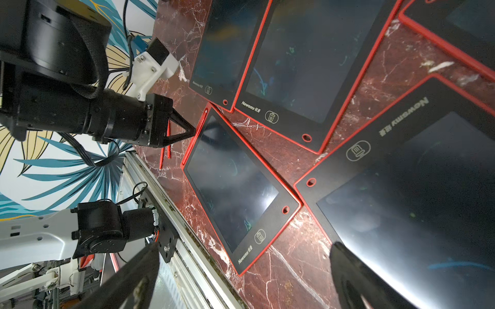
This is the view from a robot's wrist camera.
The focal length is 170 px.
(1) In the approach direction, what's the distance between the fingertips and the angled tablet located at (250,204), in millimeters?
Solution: 122 millimeters.
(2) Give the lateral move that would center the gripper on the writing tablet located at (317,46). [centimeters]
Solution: 7.8 centimeters to the right.
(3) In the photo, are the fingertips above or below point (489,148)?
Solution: Below.
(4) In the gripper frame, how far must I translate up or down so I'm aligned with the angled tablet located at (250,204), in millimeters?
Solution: 79 millimeters down.
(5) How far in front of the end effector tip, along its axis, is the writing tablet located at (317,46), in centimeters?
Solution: 15.3 centimeters.
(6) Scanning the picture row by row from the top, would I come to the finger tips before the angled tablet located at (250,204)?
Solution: No.
